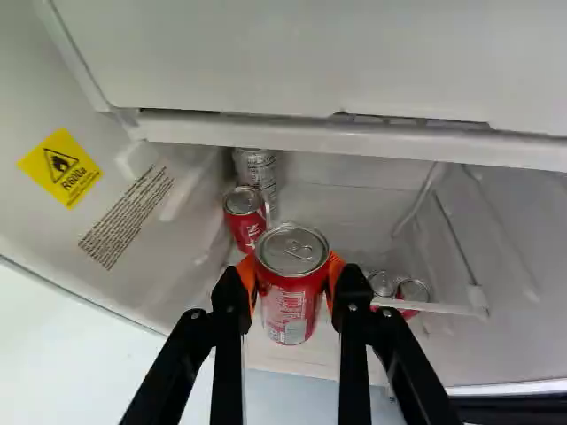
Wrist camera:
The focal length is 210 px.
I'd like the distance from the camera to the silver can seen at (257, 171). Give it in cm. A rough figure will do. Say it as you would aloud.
Thirty-one centimetres.
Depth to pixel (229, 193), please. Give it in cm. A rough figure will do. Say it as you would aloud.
Thirty centimetres.
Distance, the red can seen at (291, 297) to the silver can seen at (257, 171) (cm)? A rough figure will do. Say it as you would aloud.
Twenty centimetres.
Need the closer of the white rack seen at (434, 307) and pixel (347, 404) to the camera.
Pixel (347, 404).
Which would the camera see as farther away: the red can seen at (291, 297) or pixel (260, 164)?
Pixel (260, 164).
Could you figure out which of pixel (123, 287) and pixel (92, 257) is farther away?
Pixel (123, 287).
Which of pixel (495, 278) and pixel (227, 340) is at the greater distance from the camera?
Pixel (495, 278).
